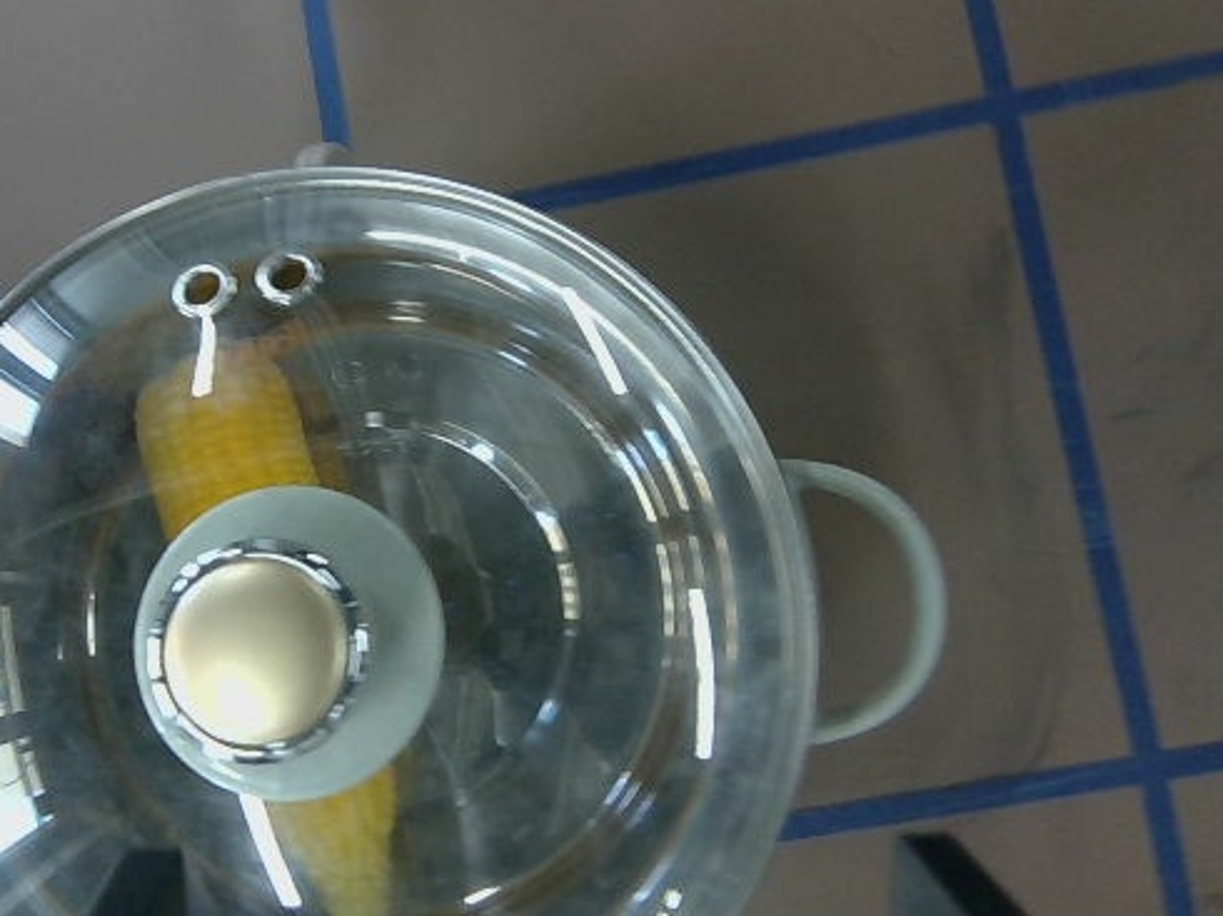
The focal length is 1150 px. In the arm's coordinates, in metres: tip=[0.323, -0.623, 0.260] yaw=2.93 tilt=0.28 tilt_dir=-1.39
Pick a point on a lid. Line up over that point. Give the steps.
Lid: at (340, 545)
Where the gripper would land: (558, 735)
Offset right in the image: about -0.043 m
Offset up in the image: about 0.050 m
Image right, in the arm's axes = (cos(yaw), sin(yaw)) = (cos(2.93), sin(2.93)) = (-0.978, 0.210)
Image up, in the arm's axes = (-sin(yaw), cos(yaw)) = (-0.210, -0.978)
Move = offset right * image right + offset up * image up = -0.043 * (-0.978, 0.210) + 0.050 * (-0.210, -0.978) = (0.032, -0.058) m
New position = tip + move = (0.323, -0.623) + (0.032, -0.058) = (0.355, -0.681) m
Length of the move = sqrt(0.032^2 + (-0.058)^2) = 0.066 m
Lined up to begin with (within 0.02 m)? 0.066 >= 0.02, so no
